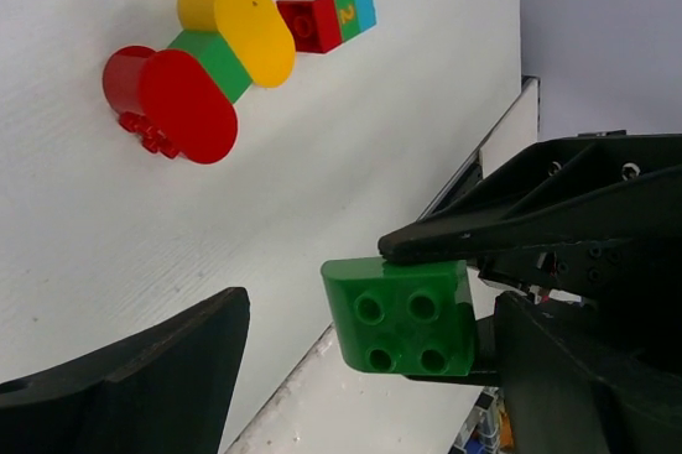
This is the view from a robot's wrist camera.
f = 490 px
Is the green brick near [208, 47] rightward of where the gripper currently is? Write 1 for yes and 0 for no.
0
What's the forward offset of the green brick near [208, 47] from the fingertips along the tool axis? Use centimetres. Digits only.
14.3
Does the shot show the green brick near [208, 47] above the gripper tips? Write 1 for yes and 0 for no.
1
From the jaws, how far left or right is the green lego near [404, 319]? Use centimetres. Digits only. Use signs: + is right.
1.1
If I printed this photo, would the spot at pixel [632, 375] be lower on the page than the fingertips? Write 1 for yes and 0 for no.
1
